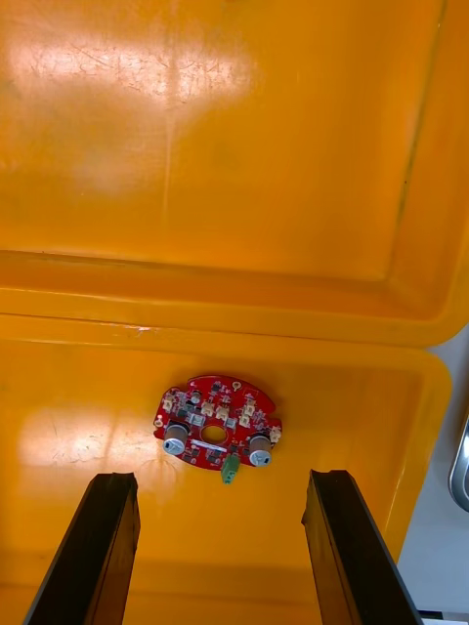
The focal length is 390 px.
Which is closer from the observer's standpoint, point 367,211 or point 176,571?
point 367,211

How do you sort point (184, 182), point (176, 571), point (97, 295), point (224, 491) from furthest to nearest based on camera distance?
1. point (176, 571)
2. point (224, 491)
3. point (184, 182)
4. point (97, 295)

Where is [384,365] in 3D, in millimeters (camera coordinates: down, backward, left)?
(34, -209, -87)

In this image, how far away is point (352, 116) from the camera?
232 mm

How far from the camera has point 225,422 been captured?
28.0cm

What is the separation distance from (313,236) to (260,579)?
311 millimetres

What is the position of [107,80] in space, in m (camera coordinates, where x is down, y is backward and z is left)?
(-0.132, -0.226, 0.070)

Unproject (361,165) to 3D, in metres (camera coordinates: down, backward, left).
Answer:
(-0.087, -0.240, -0.085)

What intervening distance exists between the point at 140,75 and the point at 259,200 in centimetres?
10.2

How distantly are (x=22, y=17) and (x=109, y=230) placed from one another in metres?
0.127

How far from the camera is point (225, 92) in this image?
22.8 centimetres

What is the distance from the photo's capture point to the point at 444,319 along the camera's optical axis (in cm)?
20.1

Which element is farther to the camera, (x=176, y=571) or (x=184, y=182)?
(x=176, y=571)

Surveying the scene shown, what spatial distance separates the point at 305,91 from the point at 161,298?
0.150 m

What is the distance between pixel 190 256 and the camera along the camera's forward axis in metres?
0.257

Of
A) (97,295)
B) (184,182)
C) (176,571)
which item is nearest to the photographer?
(97,295)

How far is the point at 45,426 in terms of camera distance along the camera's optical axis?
29.6 centimetres

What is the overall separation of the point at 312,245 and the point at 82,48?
7.15 inches

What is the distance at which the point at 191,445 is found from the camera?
294 mm

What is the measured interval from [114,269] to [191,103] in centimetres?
11.2

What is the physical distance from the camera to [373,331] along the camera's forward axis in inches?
8.02

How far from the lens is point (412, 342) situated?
0.205 meters

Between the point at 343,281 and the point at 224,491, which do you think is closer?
the point at 343,281
